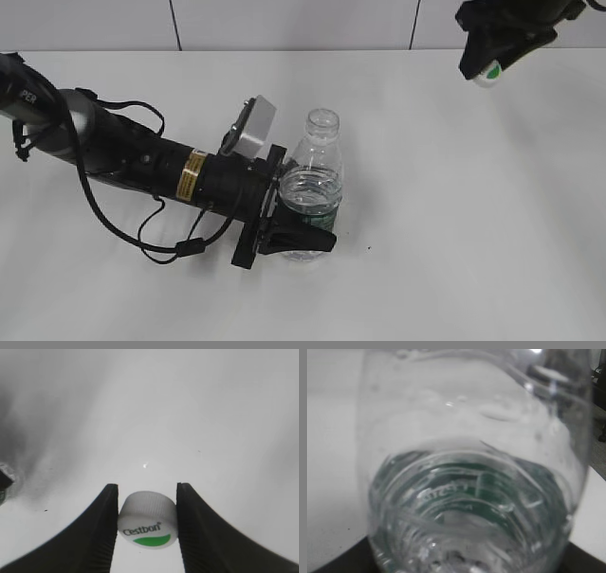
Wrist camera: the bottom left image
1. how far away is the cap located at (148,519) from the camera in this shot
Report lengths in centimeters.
Approx. 10.2 centimeters.
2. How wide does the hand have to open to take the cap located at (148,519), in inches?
Approx. 1.1 inches.
